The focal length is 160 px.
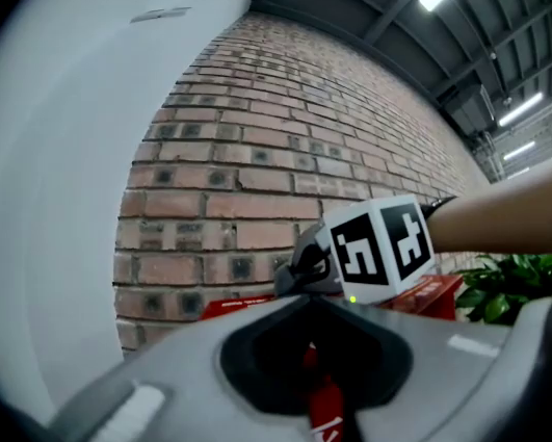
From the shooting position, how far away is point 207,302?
0.250 meters

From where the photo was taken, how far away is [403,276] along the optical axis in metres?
0.078

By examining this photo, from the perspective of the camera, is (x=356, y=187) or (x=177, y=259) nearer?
(x=177, y=259)

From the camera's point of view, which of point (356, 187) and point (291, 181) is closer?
point (291, 181)

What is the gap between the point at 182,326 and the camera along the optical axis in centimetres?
22.8

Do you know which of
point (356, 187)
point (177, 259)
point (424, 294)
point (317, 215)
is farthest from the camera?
point (356, 187)

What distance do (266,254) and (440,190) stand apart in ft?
3.104

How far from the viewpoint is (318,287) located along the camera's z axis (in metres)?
0.196

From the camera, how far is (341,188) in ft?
1.227

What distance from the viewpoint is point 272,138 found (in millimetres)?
366

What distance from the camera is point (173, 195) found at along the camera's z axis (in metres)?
0.282

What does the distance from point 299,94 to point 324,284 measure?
57.9 cm

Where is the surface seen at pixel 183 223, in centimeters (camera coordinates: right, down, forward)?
(-16.9, 0.4, 27.4)

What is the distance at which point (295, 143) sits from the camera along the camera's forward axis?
14.89 inches

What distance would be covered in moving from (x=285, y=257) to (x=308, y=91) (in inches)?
22.67

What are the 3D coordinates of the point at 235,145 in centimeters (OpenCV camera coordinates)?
(-9.6, -17.1, 33.8)

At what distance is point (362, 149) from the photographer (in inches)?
17.40

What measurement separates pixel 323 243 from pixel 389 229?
0.344 ft

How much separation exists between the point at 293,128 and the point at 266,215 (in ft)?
0.864

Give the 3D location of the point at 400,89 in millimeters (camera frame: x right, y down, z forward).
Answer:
(1067, -1206, 879)

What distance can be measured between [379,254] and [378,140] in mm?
618

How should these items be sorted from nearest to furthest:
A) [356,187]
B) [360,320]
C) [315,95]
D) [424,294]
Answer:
[360,320], [424,294], [356,187], [315,95]

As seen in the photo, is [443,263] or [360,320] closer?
[360,320]
